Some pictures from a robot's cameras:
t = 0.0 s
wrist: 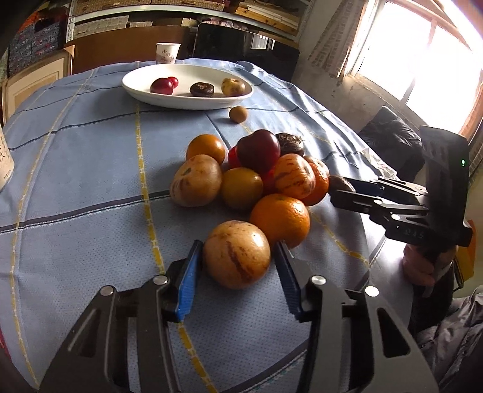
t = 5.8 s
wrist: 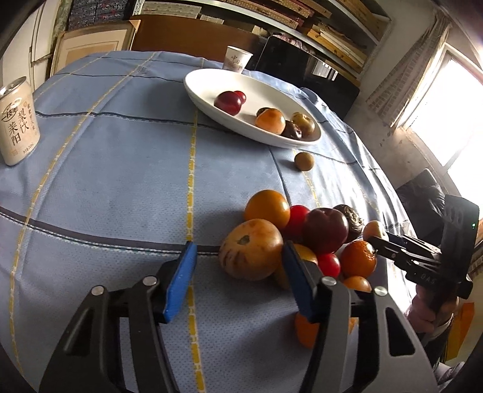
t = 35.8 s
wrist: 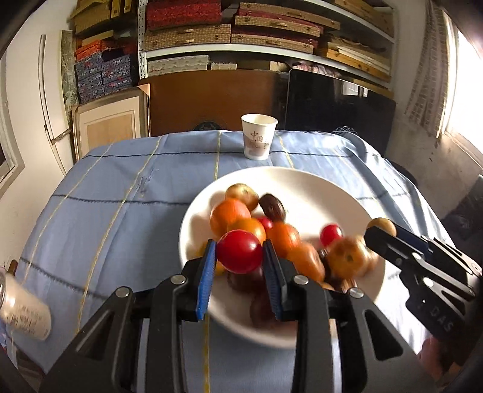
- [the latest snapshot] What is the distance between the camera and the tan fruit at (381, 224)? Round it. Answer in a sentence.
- I'd say 11 cm.
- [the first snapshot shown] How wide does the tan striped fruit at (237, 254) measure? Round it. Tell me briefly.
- About 4 cm across.
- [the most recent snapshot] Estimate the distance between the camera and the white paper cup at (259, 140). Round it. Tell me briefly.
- Roughly 35 cm from the viewpoint.
